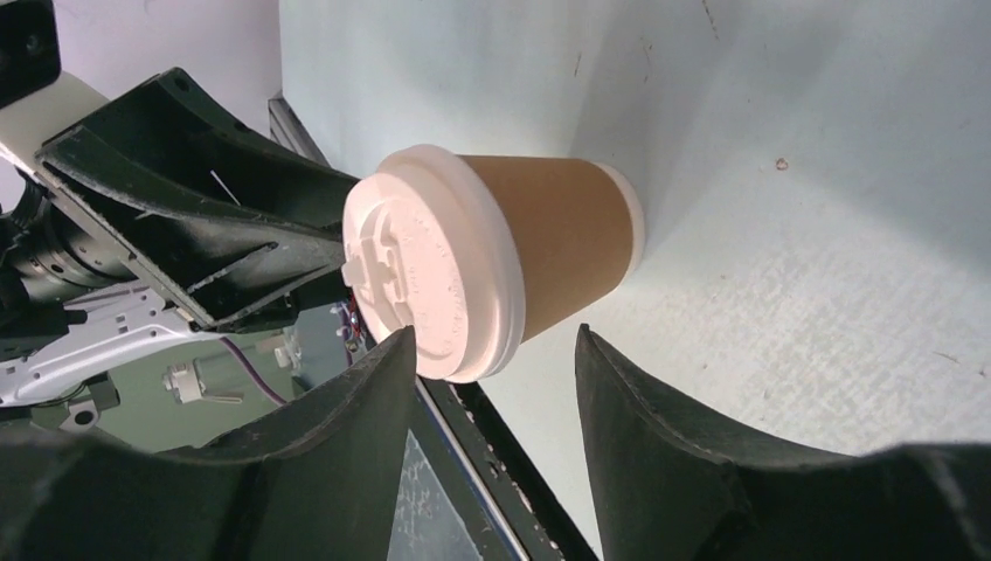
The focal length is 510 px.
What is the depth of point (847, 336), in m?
0.164
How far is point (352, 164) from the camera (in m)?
0.495
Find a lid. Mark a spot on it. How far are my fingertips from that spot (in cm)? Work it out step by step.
Where the fingertips would meet: pixel (494, 338), depth ≈ 14.9 cm
Lid: pixel (431, 271), depth ≈ 16.7 cm
Forward = object depth − fingertip depth = 16.7 − 14.9 = 1.8 cm
Right of the fingertips ≈ -2.1 cm
Down from the fingertips ≈ -2.0 cm
Distance = √(forward² + right² + down²) = √(1.8² + (-2.1)² + (-2.0)²) = 3.4 cm
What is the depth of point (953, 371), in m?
0.143
